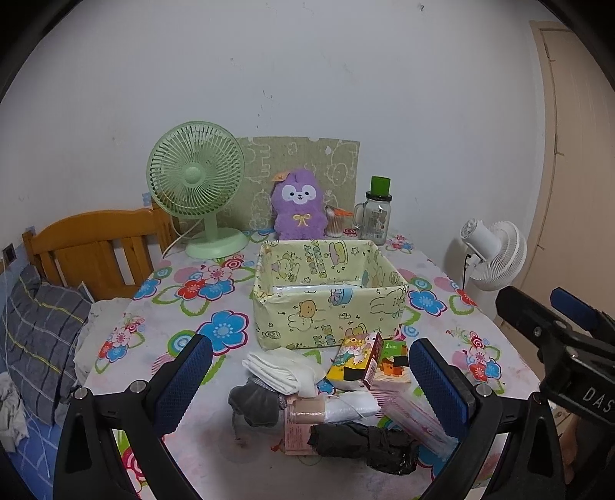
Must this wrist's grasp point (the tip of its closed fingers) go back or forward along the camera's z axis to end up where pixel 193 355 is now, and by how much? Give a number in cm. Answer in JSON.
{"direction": "back", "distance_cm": 4.1}

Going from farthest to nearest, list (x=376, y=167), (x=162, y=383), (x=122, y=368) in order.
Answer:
(x=376, y=167) > (x=122, y=368) > (x=162, y=383)

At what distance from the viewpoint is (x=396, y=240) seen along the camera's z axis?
0.68 meters

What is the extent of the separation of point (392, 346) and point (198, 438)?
0.27 meters

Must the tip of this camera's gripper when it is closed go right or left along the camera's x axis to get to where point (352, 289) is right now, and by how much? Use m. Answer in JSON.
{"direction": "right", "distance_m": 0.050}

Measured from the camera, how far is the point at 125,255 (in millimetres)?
645

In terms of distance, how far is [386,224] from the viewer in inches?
24.34

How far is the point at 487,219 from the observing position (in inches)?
32.47

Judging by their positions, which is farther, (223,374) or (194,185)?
(194,185)

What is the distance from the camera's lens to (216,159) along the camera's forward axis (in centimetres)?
41.2

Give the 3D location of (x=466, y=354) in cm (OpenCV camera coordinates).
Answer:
(24.6, 13.4, 29.6)

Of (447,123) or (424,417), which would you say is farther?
(447,123)

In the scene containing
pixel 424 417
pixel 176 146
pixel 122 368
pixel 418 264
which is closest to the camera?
pixel 424 417

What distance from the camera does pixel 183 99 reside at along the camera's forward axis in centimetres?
47.7

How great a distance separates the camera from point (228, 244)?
0.56m

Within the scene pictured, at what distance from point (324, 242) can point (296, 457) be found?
1.064 feet

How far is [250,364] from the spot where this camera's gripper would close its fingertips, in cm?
12.5

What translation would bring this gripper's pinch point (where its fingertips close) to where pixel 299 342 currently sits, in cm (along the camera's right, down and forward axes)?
(-1.4, 6.2, 17.0)

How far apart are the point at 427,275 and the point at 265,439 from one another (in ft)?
1.55

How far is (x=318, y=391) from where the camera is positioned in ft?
0.84

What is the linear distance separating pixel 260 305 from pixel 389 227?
64.2cm

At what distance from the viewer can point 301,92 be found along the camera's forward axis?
535mm

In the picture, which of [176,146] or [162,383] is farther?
[176,146]

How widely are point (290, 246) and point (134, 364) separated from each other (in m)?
0.32

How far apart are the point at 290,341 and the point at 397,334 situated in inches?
6.68

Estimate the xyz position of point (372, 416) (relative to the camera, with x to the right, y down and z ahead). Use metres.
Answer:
(0.072, 0.169, 0.226)

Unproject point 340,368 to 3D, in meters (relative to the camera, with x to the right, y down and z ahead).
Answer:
(0.035, 0.115, 0.255)
